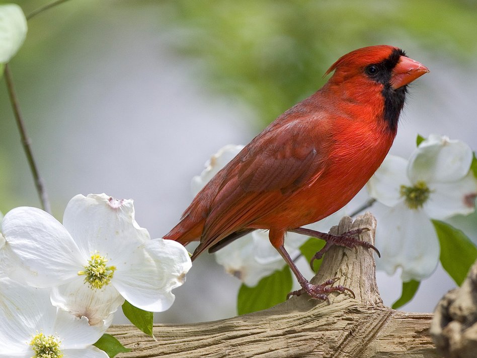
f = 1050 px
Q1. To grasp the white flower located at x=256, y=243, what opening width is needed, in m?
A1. 0.081 meters

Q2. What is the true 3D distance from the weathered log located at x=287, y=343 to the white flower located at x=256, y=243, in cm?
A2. 12.3 centimeters

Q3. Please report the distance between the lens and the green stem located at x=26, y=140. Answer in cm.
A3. 59.6 centimeters

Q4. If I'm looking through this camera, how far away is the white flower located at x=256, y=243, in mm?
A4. 631 millimeters

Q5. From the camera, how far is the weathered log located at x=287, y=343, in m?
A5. 0.518 meters

